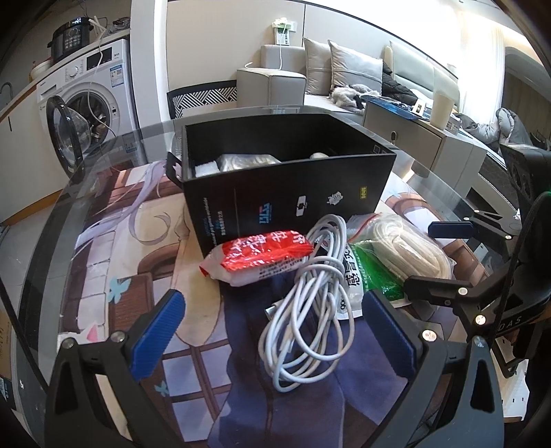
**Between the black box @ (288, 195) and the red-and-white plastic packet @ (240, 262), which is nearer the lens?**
The red-and-white plastic packet.

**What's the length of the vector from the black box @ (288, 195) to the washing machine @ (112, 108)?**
The distance is about 1161 millimetres.

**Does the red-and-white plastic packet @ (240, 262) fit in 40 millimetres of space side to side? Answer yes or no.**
Yes.

